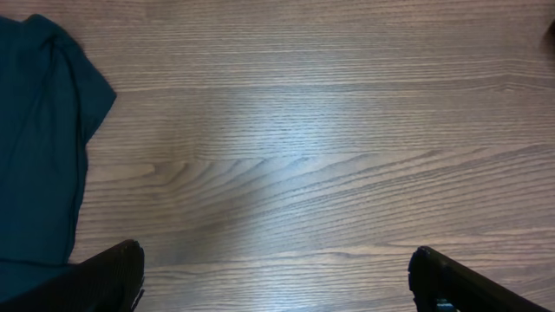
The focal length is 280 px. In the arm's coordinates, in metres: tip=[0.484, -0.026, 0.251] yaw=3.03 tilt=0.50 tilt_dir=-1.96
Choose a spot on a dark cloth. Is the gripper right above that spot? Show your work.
Dark cloth: at (56, 94)
Where the gripper would land: (247, 189)
Error right in the image ≈ -0.204 m
Error up in the image ≈ 0.104 m
Image right, in the arm's axes = (cos(yaw), sin(yaw)) = (cos(3.03), sin(3.03)) = (-0.994, 0.111)
Image up, in the arm's axes = (-sin(yaw), cos(yaw)) = (-0.111, -0.994)
Move = error right · image right + error up · image up = -0.204 · (-0.994, 0.111) + 0.104 · (-0.111, -0.994) = (0.191, -0.126) m
Target = tip + move = (0.484, -0.026) + (0.191, -0.126) = (0.675, -0.152) m
Length of the move = √(0.191² + (-0.126)²) = 0.229 m
Lined up (within 0.02 m)? 0.229 ≥ 0.02, so no
